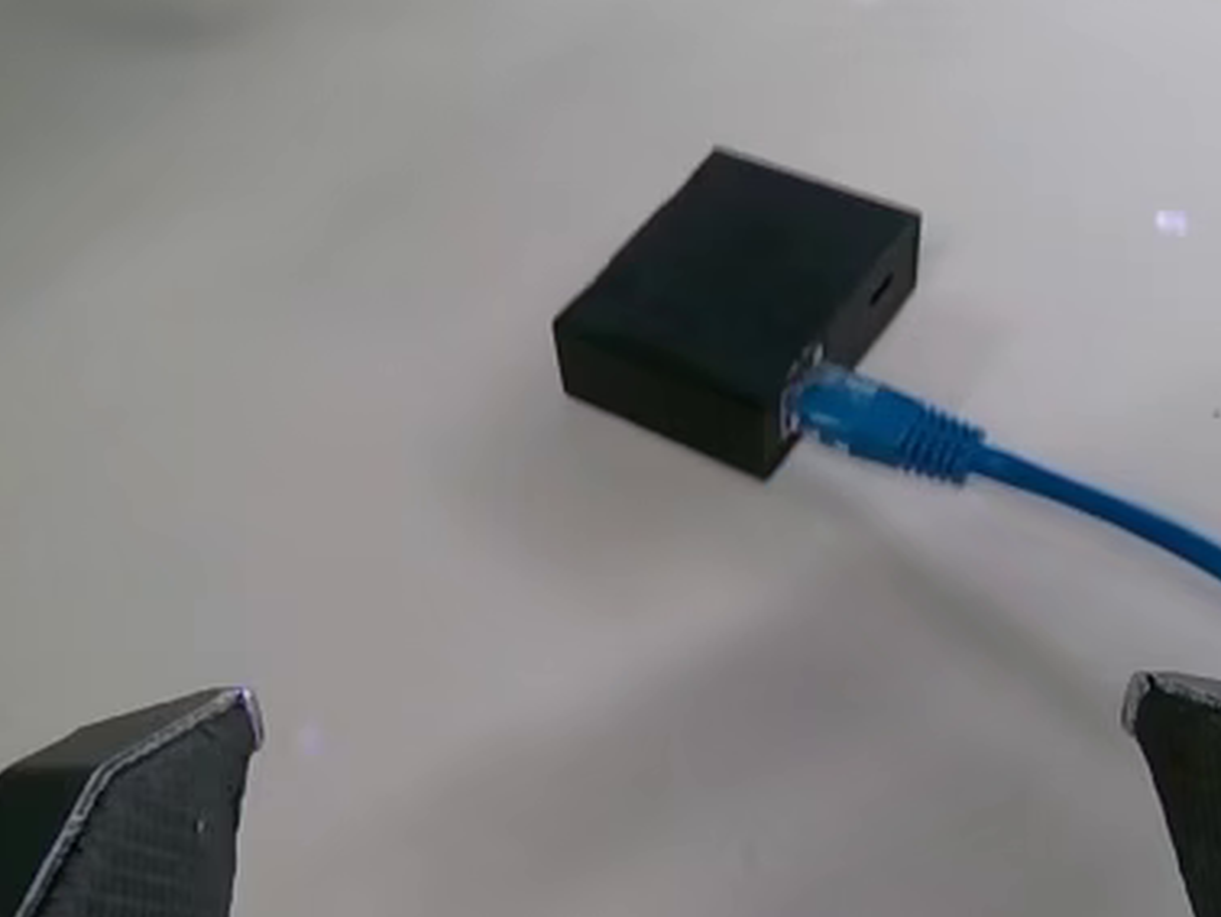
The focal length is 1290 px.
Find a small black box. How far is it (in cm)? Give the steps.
Position in the image: (772, 270)
Edge pixels: (645, 422), (827, 187)
Apparent size = √((827 − 645)² + (422 − 187)²) = 297 px
Physical size ≈ 5.5 cm
Depth = focal length × physical size / apparent size = 1290 × 5.5 / 297 = 23.9 cm
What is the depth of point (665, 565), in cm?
21.6
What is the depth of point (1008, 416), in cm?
22.3
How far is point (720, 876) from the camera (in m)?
0.180
